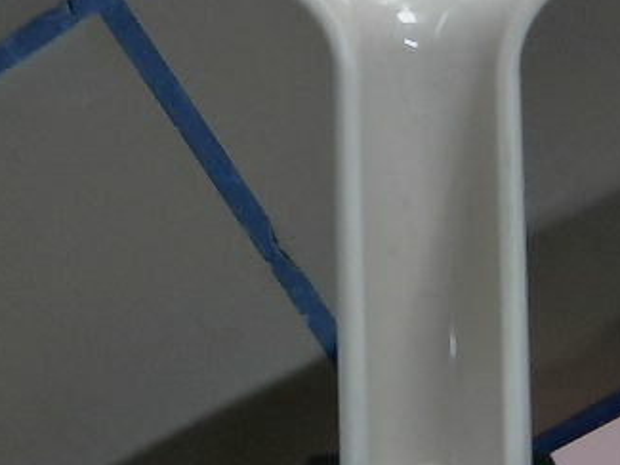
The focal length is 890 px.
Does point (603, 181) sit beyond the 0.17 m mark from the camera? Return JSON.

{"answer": true}

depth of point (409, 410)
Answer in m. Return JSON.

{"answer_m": 0.145}

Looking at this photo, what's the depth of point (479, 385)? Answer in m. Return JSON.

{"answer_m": 0.144}

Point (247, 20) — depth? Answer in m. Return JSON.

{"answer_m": 0.306}

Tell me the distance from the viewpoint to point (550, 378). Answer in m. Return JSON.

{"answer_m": 0.341}

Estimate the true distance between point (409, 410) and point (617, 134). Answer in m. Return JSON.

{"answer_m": 0.202}

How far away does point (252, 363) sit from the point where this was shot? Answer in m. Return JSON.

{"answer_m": 0.344}

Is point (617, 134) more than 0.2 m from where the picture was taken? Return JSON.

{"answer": true}

